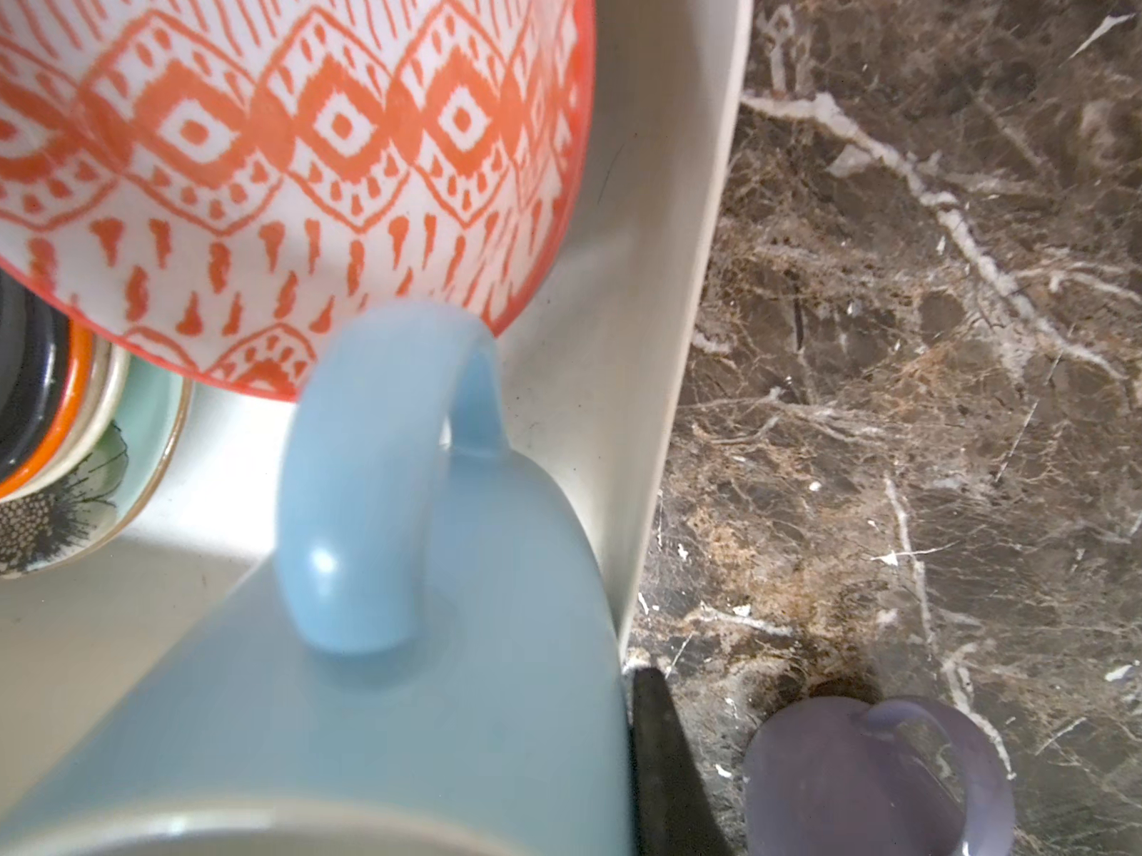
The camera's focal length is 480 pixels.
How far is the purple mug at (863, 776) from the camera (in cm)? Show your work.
True size: about 10.2 cm
Edge pixels: (745, 776), (1007, 776)
Size in pixels = 1007 - 745 = 262 px
Distance from the camera = focal length * true size / size in pixels = 480 * 10.2 / 262 = 18.7 cm
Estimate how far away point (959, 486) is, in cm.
18.7
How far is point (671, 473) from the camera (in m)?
0.184
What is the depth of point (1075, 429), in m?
0.181
